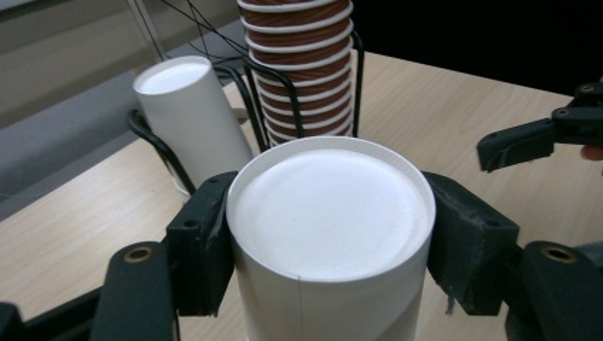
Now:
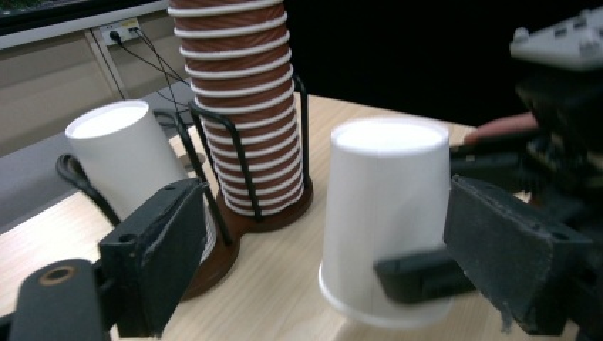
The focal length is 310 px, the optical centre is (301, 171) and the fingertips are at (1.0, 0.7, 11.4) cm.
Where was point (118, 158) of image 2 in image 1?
[184, 114]
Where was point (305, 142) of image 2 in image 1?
[356, 102]
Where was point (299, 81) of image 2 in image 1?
[357, 36]
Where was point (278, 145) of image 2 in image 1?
[331, 105]
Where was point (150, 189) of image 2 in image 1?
[212, 147]
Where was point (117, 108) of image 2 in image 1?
[178, 64]
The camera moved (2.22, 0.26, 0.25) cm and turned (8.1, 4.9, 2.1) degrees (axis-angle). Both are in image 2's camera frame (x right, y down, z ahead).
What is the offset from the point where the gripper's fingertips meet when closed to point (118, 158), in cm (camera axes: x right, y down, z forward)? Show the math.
Match in image 1: (184, 114)
Lens distortion: small
Without the rotation = (184, 114) rotated by (-8.1, -4.9, -2.1) degrees = (153, 162)
Shift in x = 153 − 118 = 35 px
Pixels from centre = 153 − 301 = -148 px
Depth = (focal length × move right − pixels from centre × move ahead) ÷ shift = (310 × 2.22 − (-148) × 0.25) ÷ 35 = (688.2 − (-37)) ÷ 35 = 725.2 ÷ 35 = 20.7 cm
Right of the camera = (x − centre x) × depth ÷ focal length = (118 − 301) × 20.7 ÷ 310 = -12.2 cm
Down from the camera = (y − centre y) × depth ÷ focal length = (158 − 171) × 20.7 ÷ 310 = -0.9 cm
Offset = (right, down, depth) − fingertips = (-12.2, -0.9, 20.7) − (1.0, 0.7, 11.4) = (-13.2, -1.6, 9.3) cm
Between the fingers? no
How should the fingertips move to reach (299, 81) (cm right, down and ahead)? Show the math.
Match in image 1: (357, 36)
Lens distortion: small
Without the rotation = (357, 36) rotated by (-8.1, -4.9, -2.1) degrees = (324, 85)
Shift in x = 324 − 299 = 25 px
Pixels from centre = 324 − 301 = 23 px
Depth = (focal length × move right − pixels from centre × move ahead) ÷ shift = (310 × 2.22 − 23 × 0.25) ÷ 25 = (688.2 − 5.75) ÷ 25 = 682.45 ÷ 25 = 27.3 cm
Right of the camera = (x − centre x) × depth ÷ focal length = (299 − 301) × 27.3 ÷ 310 = -0.2 cm
Down from the camera = (y − centre y) × depth ÷ focal length = (81 − 171) × 27.3 ÷ 310 = -7.9 cm
Offset = (right, down, depth) − fingertips = (-0.2, -7.9, 27.3) − (1.0, 0.7, 11.4) = (-1.2, -8.6, 15.9) cm
Between the fingers? no
